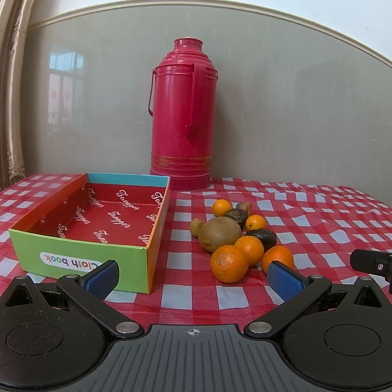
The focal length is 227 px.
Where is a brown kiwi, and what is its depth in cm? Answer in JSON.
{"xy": [220, 234], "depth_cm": 27.7}
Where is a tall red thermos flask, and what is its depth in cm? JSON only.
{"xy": [183, 114], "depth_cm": 44.4}
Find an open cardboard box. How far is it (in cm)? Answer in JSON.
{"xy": [85, 259], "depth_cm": 19.6}
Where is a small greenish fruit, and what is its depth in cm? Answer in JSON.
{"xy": [196, 227], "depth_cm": 32.2}
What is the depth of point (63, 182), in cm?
52.7
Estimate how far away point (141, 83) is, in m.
0.558
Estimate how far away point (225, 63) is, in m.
0.540
